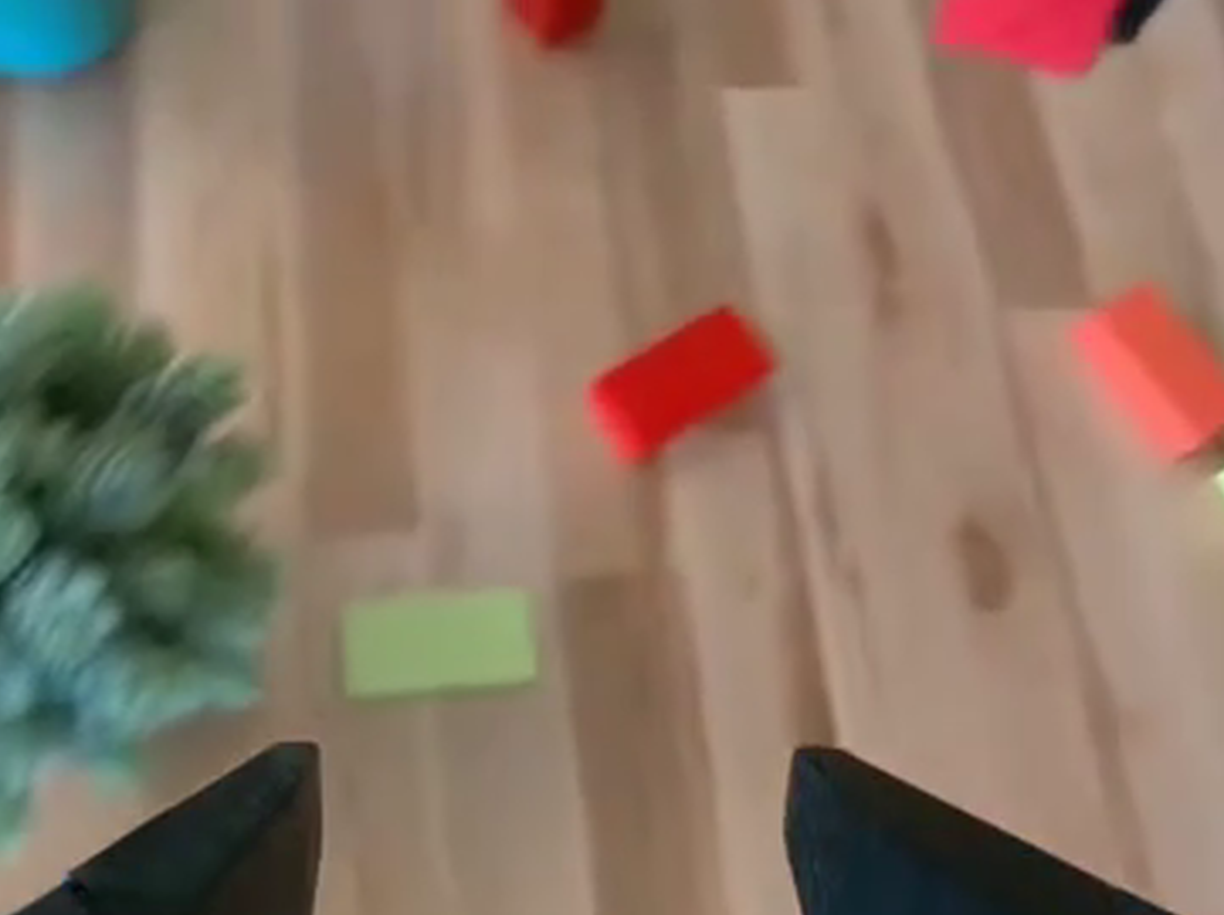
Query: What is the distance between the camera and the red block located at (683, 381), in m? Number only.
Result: 0.38
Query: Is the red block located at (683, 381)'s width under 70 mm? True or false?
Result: True
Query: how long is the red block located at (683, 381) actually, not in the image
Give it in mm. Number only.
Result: 65
